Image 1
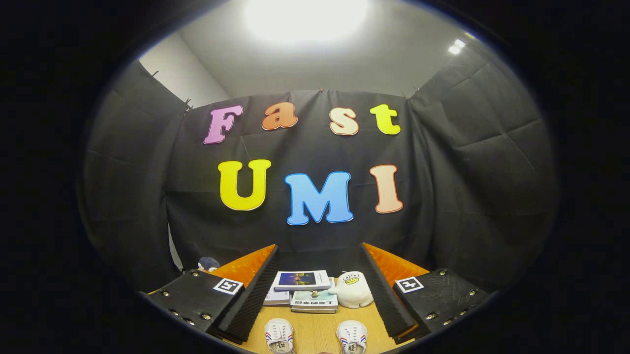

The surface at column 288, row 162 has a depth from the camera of eight hundred eighty-eight millimetres.
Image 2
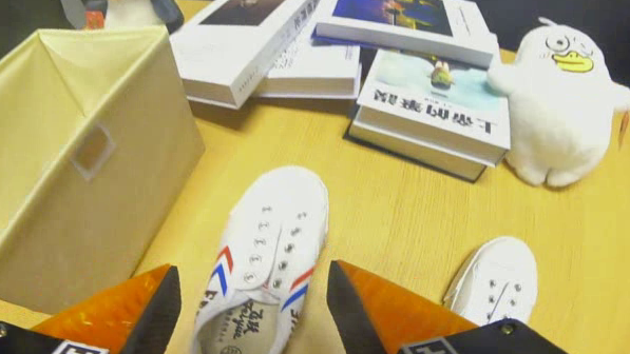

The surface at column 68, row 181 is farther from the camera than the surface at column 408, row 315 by seventy-seven millimetres.
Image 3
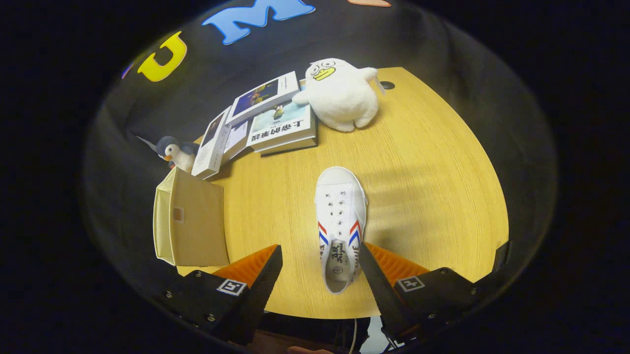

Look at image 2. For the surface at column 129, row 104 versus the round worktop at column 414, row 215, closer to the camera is the surface at column 129, row 104.
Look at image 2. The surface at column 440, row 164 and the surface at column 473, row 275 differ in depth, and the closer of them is the surface at column 473, row 275.
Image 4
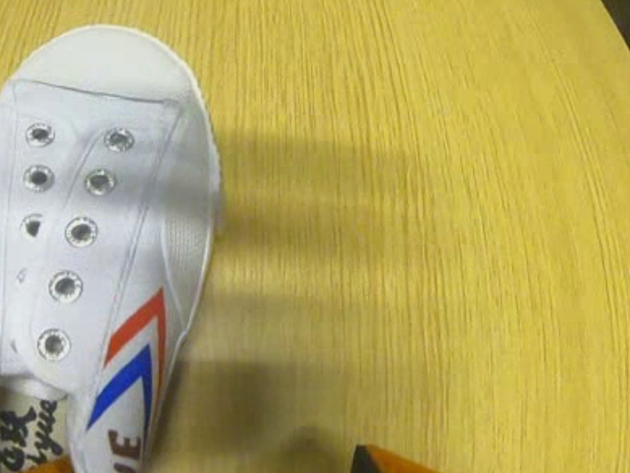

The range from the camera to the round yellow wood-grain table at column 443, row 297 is two hundred thirty-three millimetres.
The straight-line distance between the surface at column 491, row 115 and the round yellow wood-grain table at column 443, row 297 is one hundred twenty millimetres.
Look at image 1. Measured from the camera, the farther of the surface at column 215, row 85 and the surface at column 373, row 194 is the surface at column 215, row 85.
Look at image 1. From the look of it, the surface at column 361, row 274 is five hundred two millimetres from the camera.
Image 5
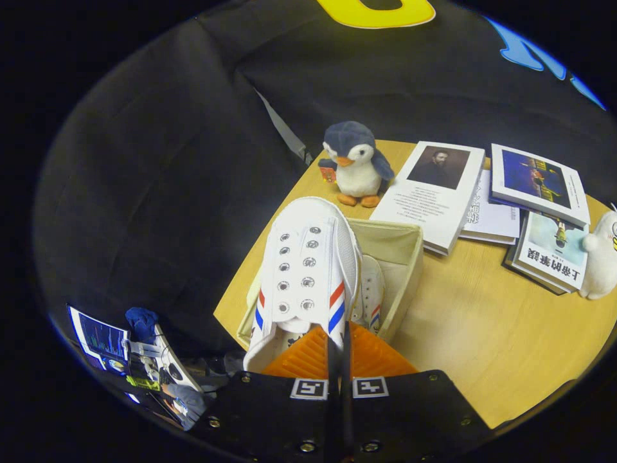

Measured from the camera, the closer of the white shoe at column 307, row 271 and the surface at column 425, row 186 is the white shoe at column 307, row 271.
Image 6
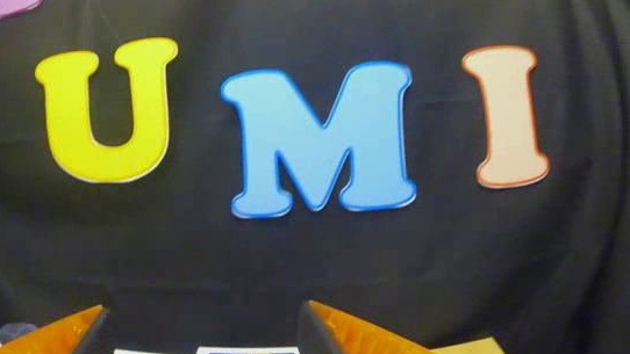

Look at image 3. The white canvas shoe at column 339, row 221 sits two hundred thirty-nine millimetres from the camera.
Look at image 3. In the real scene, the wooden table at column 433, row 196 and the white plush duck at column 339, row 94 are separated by two hundred eighty-five millimetres, point to point.
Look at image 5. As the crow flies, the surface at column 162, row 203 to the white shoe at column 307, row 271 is eight hundred fifty-three millimetres.
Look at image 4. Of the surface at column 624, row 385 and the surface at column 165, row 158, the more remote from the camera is the surface at column 624, row 385.
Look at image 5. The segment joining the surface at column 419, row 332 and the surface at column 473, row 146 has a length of five hundred eighty-six millimetres.
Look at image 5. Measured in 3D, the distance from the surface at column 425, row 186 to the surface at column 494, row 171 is one hundred fifty-two millimetres.
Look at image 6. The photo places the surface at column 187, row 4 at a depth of six hundred seventy-two millimetres.
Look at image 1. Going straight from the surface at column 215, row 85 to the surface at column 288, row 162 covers two thousand one hundred ninety millimetres.
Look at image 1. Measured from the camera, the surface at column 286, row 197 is eight hundred fifty-two millimetres away.
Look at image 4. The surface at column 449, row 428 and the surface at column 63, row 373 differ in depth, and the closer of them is the surface at column 63, row 373.
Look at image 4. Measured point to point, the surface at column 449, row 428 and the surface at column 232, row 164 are one hundred sixty-three millimetres apart.
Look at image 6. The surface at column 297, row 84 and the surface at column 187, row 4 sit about two hundred ninety-six millimetres from each other.
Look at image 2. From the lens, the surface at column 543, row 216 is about three hundred forty millimetres away.
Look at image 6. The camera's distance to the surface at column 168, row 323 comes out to seven hundred seventy millimetres.
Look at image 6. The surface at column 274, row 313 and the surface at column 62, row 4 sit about nine hundred forty-three millimetres from each other.
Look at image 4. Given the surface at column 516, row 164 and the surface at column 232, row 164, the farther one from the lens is the surface at column 516, row 164.
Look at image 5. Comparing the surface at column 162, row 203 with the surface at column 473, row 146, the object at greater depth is the surface at column 162, row 203.
